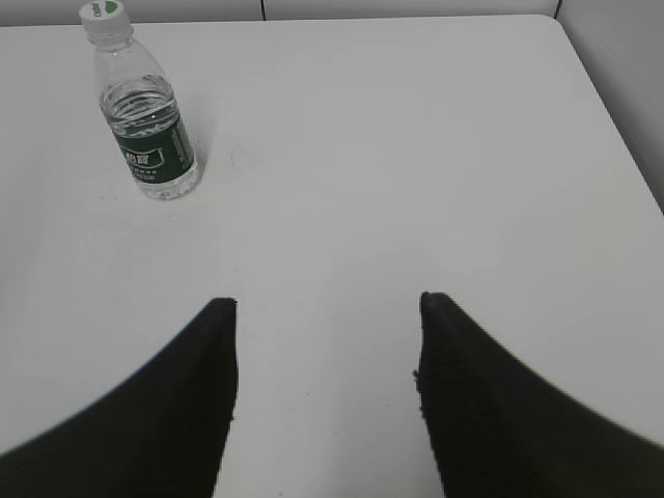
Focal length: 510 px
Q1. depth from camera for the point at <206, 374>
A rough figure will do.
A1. 93 mm

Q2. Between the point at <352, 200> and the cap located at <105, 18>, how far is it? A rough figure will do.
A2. 242 mm

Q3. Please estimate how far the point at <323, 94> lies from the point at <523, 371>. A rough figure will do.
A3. 524 mm

